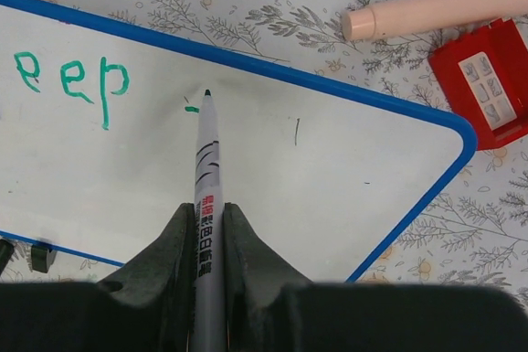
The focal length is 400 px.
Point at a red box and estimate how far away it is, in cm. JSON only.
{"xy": [496, 38], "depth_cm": 35.6}
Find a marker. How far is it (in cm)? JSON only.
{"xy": [205, 324], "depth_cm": 9.3}
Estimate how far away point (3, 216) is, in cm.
29.8
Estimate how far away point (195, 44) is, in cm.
18.3
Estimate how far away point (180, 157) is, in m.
0.232
